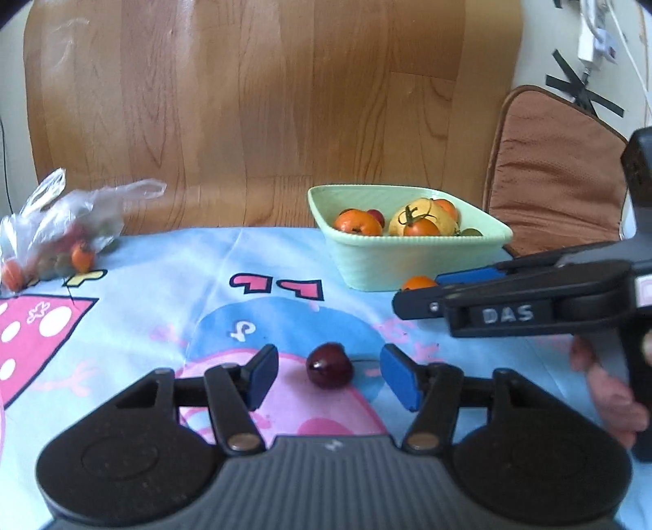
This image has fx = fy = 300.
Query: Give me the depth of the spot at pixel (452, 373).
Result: 0.096 metres
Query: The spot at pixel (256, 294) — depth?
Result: 0.232 metres
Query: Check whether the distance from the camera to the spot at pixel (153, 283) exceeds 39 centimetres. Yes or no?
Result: no
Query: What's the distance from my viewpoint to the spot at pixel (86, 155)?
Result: 0.319 metres
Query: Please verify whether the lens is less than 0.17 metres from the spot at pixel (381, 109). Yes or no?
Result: no
